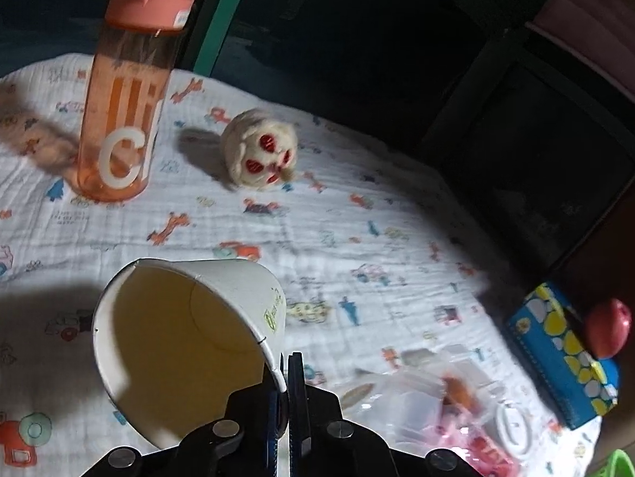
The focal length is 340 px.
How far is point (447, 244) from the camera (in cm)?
51.4
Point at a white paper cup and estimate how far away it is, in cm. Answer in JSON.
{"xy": [185, 344], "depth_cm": 15.7}
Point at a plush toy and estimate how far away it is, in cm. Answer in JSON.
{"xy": [261, 152], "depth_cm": 33.0}
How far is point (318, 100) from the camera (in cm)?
56.4
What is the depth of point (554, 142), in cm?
52.3
